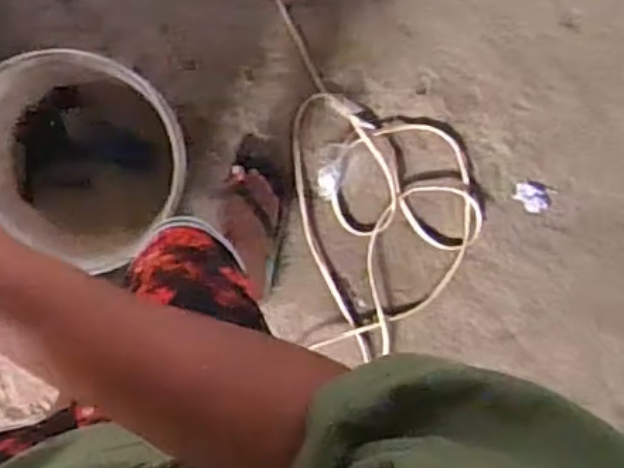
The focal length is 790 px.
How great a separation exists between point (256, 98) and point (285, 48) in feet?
0.312

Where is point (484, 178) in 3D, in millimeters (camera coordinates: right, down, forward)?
(292, -94, 1348)

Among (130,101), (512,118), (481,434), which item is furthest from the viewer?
(512,118)

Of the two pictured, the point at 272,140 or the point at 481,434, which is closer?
the point at 481,434

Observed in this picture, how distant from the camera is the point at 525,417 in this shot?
1.201 feet

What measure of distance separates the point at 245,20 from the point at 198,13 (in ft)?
0.271

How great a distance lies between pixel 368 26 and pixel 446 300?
48.7 centimetres

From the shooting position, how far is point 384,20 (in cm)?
132.4

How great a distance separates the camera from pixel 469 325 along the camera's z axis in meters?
1.433

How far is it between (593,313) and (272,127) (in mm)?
622

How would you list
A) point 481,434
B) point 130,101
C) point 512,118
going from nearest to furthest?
point 481,434 → point 130,101 → point 512,118

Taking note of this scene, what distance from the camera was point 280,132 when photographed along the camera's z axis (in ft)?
4.353

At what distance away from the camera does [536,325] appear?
4.562 feet

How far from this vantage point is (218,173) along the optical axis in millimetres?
1290

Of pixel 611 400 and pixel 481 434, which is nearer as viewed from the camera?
pixel 481 434

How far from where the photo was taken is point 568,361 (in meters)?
1.401

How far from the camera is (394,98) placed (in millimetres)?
1343

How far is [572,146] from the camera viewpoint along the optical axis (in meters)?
1.306

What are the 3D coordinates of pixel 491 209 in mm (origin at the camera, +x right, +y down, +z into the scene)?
(304, -41, 1348)

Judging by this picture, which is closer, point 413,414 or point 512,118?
point 413,414

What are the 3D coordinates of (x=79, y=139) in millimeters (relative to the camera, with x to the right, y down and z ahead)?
(-366, -149, 1229)

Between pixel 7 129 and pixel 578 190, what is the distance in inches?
36.12

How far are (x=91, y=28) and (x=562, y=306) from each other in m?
0.930
